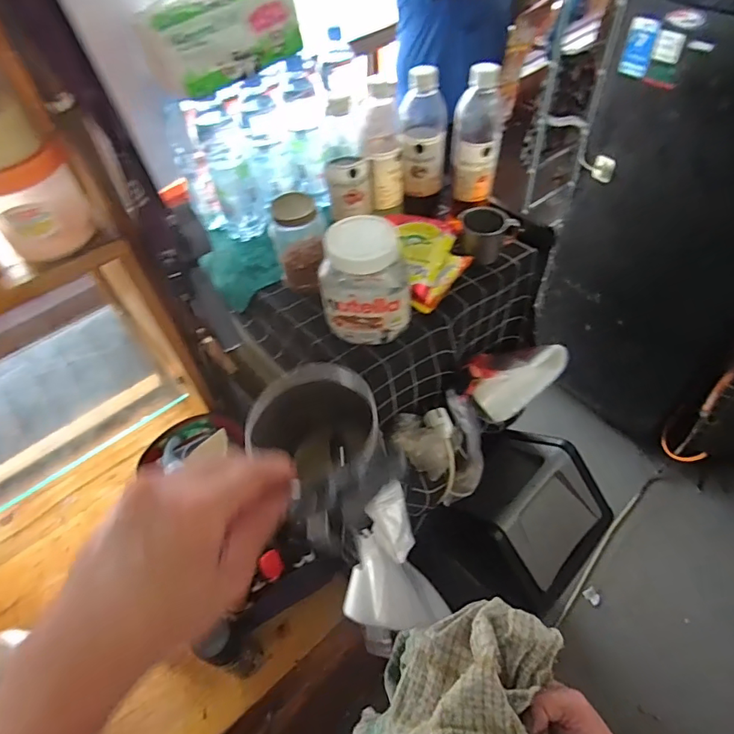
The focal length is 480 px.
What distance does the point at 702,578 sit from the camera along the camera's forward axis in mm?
1412

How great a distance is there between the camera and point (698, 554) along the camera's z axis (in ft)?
4.736

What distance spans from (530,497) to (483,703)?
2.036 ft

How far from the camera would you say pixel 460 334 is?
2.347 ft

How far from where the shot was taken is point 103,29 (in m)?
0.607

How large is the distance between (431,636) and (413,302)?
0.415 m

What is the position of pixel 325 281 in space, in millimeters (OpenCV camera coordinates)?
(-52, -105, 592)

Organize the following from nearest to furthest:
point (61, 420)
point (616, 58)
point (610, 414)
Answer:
point (61, 420), point (616, 58), point (610, 414)

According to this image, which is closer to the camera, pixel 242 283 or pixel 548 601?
pixel 242 283

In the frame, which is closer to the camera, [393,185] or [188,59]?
[188,59]

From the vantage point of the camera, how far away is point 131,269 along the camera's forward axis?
519 mm

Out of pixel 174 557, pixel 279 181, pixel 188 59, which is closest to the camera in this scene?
pixel 174 557

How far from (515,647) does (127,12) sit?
2.729 feet

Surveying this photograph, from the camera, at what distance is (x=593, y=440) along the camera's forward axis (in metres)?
1.763

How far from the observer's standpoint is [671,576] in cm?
141.4

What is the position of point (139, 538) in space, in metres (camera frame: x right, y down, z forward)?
(-0.104, 0.078, 0.218)

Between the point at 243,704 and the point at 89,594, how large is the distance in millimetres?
544

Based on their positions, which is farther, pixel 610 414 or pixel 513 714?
pixel 610 414

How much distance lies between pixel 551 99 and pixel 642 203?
40.0cm

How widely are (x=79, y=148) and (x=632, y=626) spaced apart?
1642mm

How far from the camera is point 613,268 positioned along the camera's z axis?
148.6 centimetres

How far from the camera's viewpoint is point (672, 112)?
113.3 cm

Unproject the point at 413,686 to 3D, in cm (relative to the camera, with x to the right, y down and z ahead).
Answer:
(3.9, 27.0, 40.4)
